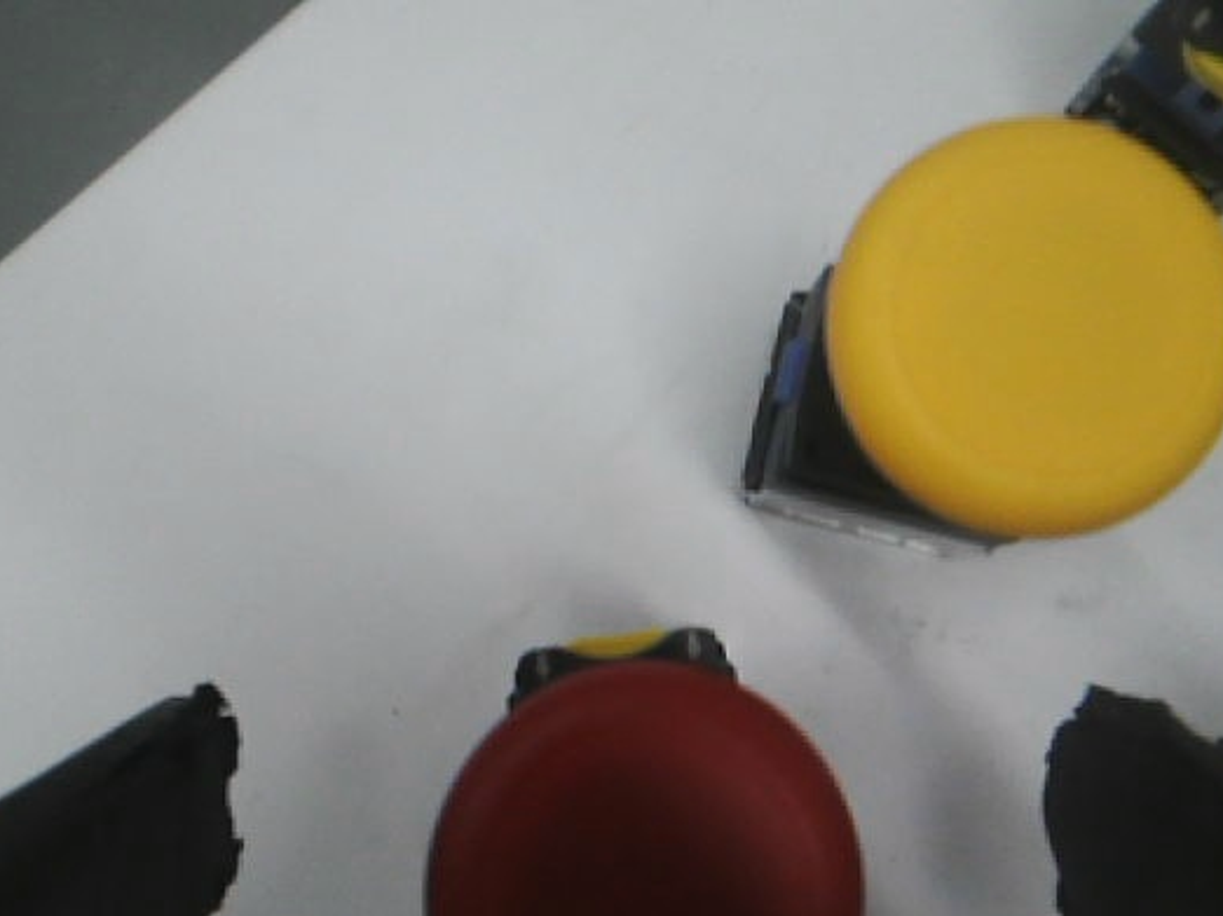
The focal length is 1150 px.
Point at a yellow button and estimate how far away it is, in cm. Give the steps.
Pixel: (1039, 329)
Opposite edges: (1003, 122), (1071, 533)
Apparent size = √((1071 - 1003)² + (533 - 122)²) = 417 px
True size ≈ 3.8 cm
Depth = focal length · true size / apparent size = 1150 · 3.8 / 417 = 10.5 cm
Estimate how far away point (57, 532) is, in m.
0.172
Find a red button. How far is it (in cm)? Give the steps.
Pixel: (647, 884)
Opposite edges: (429, 891), (861, 891)
Apparent size = 861 - 429 = 432 px
True size ≈ 3.7 cm
Depth = focal length · true size / apparent size = 1150 · 3.7 / 432 = 9.8 cm
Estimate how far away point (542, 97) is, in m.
0.181
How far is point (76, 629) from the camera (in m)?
0.171
